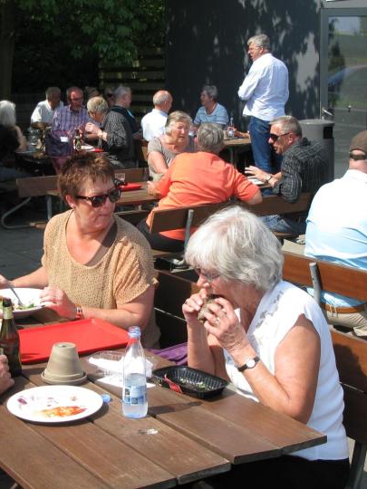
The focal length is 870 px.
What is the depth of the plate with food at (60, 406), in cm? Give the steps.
Endpoints: (5, 404), (103, 404)
Actual span ~ 30.6 cm
Span in the image = 103 - 5 = 98 px
Distance from the camera = focal length * actual span / span in the image = 870 * 30.6 / 98 = 271.7 cm
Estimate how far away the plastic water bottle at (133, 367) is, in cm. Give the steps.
Endpoints: (136, 326), (136, 419)
Actual span ~ 28.0 cm
Span in the image = 419 - 326 = 93 px
Distance from the camera = focal length * actual span / span in the image = 870 * 28.0 / 93 = 261.9 cm
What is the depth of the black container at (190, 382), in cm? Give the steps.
Endpoints: (155, 370), (223, 392)
Actual span ~ 23.5 cm
Span in the image = sqrt((223 - 155)**2 + (392 - 370)**2) = 71 px
Distance from the camera = focal length * actual span / span in the image = 870 * 23.5 / 71 = 288.0 cm
